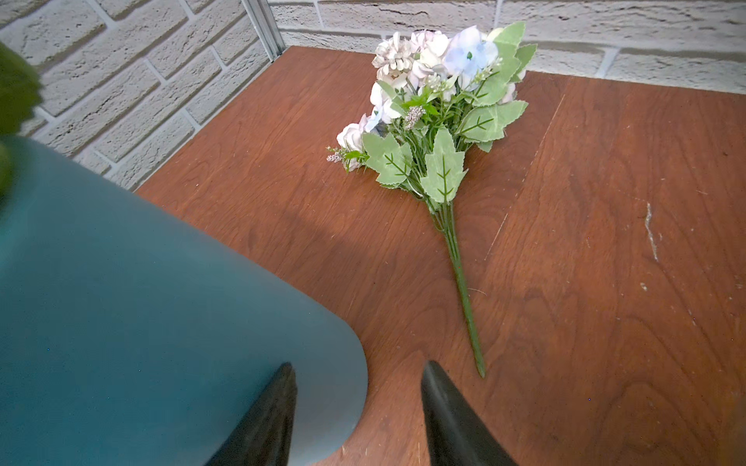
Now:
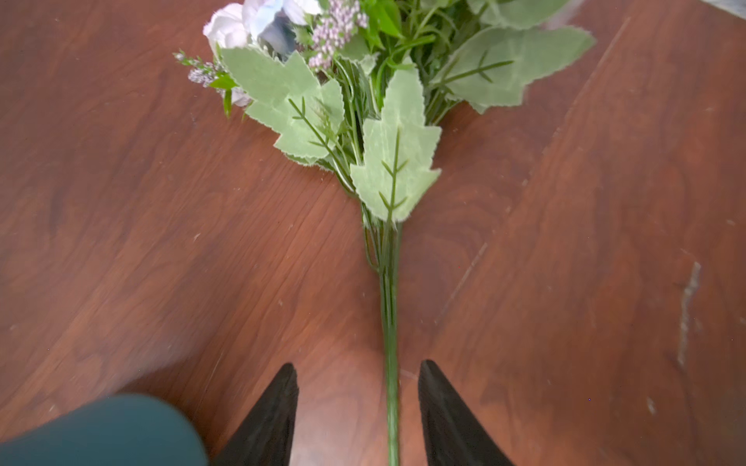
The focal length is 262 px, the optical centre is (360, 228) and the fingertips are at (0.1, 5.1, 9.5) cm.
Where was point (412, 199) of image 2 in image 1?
[456, 188]
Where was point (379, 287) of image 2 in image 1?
[445, 241]
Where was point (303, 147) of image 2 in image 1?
[391, 178]
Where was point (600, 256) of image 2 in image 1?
[582, 209]
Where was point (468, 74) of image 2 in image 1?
[472, 127]
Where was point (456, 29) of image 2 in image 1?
[463, 111]
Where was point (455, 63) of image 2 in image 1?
[465, 123]
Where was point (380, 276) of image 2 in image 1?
[445, 234]
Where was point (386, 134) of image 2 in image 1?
[436, 159]
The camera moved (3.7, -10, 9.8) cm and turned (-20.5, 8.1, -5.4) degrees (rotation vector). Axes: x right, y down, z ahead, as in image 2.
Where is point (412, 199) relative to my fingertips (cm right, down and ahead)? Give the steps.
Match in image 1: (456, 188)
Lens distortion: small
Without the rotation = (456, 188) rotated by (20.5, -8.1, 5.4) degrees = (433, 95)
Parallax in y = 95 - 199 = -104 px
Pixels from centre = 95 - 228 = -133 px
Depth = (focal length * move down - pixels from centre * move ahead) / parallax = (262 * (-10) - (-133) * 9.8) / (-104) = (-2620 - (-1303.4)) / (-104) = -1316.6 / (-104) = 12.7 cm
Right of the camera = (x - centre x) * depth / focal length = (412 - 360) * 12.7 / 262 = 2.5 cm
Down from the camera = (y - centre y) * depth / focal length = (199 - 228) * 12.7 / 262 = -1.4 cm
Offset = (right, down, depth) - fingertips = (2.5, -1.4, 12.7) - (0.1, 5.1, 9.5) = (2.4, -6.5, 3.2) cm
Would closing now pinch that exact spot? no
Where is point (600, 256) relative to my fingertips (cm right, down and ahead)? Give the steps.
Match in image 1: (582, 209)
Lens distortion: small
Without the rotation = (582, 209) rotated by (20.5, -8.1, 5.4) degrees = (543, 135)
Parallax in y = 135 - 256 = -121 px
Pixels from centre = 135 - 228 = -93 px
Depth = (focal length * move down - pixels from centre * move ahead) / parallax = (262 * (-10) - (-93) * 9.8) / (-121) = (-2620 - (-911.4)) / (-121) = -1708.6 / (-121) = 14.1 cm
Right of the camera = (x - centre x) * depth / focal length = (600 - 360) * 14.1 / 262 = 12.9 cm
Down from the camera = (y - centre y) * depth / focal length = (256 - 228) * 14.1 / 262 = 1.5 cm
Offset = (right, down, depth) - fingertips = (12.9, 1.5, 14.1) - (0.1, 5.1, 9.5) = (12.8, -3.6, 4.6) cm
Would closing now pinch that exact spot? no
